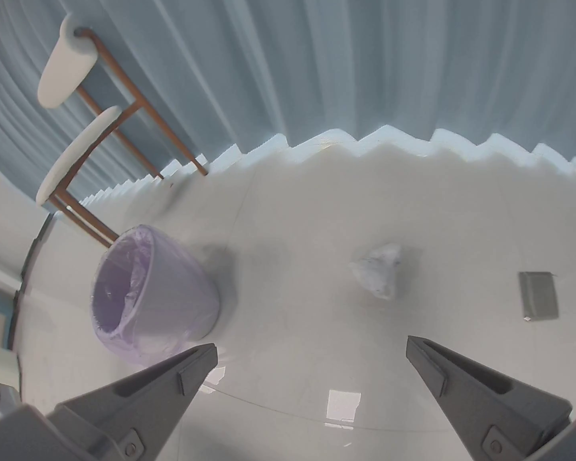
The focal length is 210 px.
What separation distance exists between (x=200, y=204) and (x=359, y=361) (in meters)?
0.723

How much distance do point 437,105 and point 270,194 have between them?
0.562 meters

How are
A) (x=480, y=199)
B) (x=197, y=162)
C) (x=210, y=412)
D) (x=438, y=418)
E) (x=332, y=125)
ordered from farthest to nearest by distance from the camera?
(x=197, y=162), (x=332, y=125), (x=480, y=199), (x=210, y=412), (x=438, y=418)

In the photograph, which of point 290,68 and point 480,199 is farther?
point 290,68

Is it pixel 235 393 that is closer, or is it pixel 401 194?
pixel 235 393

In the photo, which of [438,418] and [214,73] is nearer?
[438,418]

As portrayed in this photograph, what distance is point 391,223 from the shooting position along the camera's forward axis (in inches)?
18.51

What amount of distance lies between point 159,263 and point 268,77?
51.7 cm

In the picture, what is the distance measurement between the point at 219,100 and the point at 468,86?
0.732m

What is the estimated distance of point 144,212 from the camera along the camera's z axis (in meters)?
0.900

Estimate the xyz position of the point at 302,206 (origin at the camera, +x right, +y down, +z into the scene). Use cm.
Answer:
(4.2, -6.9, 58.9)

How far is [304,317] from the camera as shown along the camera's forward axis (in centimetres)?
42.5

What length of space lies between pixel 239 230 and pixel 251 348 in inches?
13.11

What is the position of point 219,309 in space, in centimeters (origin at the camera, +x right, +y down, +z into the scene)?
(-18.2, 20.0, 50.4)

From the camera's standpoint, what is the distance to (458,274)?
35.2 centimetres

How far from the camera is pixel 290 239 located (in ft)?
1.784

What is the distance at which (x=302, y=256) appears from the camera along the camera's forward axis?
506mm

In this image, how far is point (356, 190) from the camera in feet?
1.836

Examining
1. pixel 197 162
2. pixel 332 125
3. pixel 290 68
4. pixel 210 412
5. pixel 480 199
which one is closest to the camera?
pixel 210 412

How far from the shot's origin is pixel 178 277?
0.359 metres

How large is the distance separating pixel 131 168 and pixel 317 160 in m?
1.009

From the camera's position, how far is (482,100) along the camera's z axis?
14.62 inches

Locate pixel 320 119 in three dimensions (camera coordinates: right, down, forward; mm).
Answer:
(102, -378, 656)
